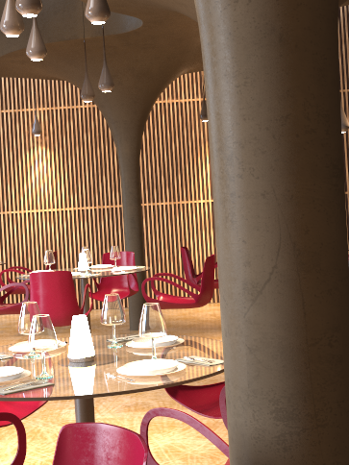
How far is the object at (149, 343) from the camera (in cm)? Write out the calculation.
Edge pixels: (127, 346), (183, 339)
Actual size ≈ 32.0 cm
Apparent size = √((183 − 127)² + (346 − 339)²) = 56 px
Focal length ≈ 850 px
Depth = focal length × actual size ÷ apparent size = 850 × 32.0 ÷ 56 = 485.7 cm
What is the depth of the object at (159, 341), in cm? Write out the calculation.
Edge pixels: (126, 345), (181, 339)
Actual size ≈ 31.2 cm
Apparent size = √((181 − 126)² + (345 − 339)²) = 55 px
Depth = focal length × actual size ÷ apparent size = 850 × 31.2 ÷ 55 = 482.2 cm
